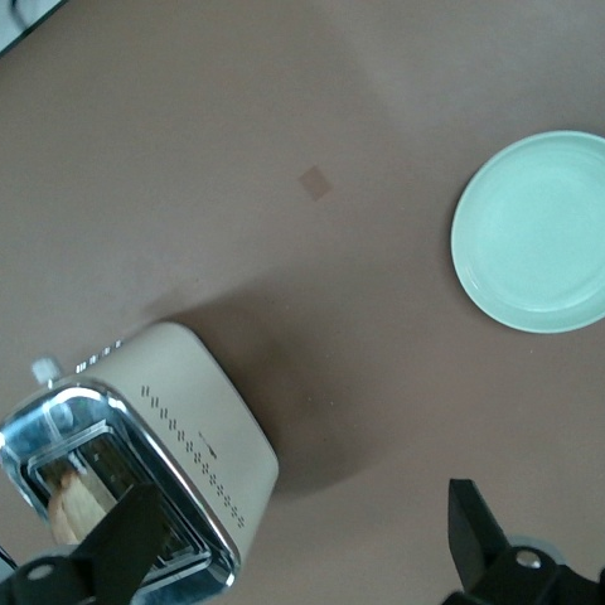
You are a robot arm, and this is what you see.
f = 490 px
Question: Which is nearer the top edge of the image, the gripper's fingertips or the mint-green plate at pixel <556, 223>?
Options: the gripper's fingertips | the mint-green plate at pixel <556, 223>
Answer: the mint-green plate at pixel <556, 223>

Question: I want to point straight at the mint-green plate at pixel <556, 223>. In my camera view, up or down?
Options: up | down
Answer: up

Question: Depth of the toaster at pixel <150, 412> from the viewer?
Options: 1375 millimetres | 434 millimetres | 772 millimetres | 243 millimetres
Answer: 434 millimetres

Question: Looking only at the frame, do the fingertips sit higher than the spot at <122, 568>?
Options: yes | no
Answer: yes

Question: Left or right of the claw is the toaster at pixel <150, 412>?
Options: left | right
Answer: left

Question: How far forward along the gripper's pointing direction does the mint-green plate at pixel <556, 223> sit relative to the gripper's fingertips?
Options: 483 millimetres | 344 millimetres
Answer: 344 millimetres

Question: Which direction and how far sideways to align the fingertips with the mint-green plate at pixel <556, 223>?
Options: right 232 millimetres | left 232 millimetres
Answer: right 232 millimetres

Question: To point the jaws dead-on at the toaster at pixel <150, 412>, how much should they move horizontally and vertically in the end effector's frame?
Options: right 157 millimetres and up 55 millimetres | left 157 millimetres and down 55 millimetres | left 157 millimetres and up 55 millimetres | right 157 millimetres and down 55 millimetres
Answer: left 157 millimetres and down 55 millimetres

